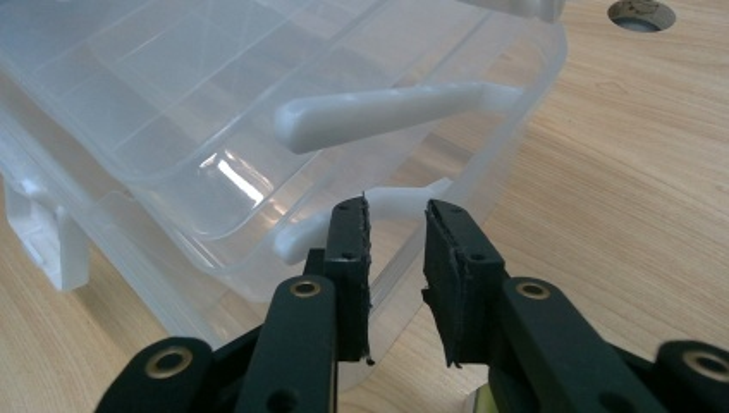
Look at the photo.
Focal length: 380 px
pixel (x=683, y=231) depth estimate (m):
0.21
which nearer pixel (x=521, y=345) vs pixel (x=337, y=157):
pixel (x=521, y=345)
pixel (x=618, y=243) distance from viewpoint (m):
0.21
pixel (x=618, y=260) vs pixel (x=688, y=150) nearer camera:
pixel (x=618, y=260)
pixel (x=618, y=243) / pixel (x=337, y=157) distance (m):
0.18
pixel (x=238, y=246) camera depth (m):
0.23
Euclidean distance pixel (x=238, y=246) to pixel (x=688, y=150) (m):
0.29
